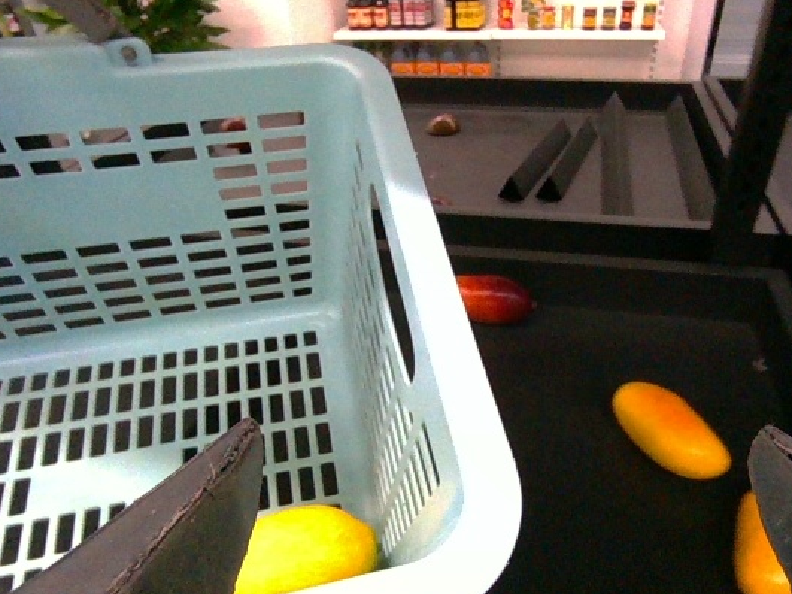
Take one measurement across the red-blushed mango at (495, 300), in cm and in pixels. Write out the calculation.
Actual size ≈ 5.6 cm
Endpoints: (495, 275), (495, 324)
Size in pixels = 324 - 275 = 49 px
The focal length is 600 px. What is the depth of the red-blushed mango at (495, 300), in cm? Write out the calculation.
Depth = focal length × actual size / size in pixels = 600 × 5.6 / 49 = 68.6 cm
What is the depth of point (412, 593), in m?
0.16
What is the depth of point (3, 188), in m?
0.32
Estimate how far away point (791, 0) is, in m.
0.58
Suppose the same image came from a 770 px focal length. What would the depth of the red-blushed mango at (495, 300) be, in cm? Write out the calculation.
Depth = focal length × actual size / size in pixels = 770 × 5.6 / 49 = 88.0 cm
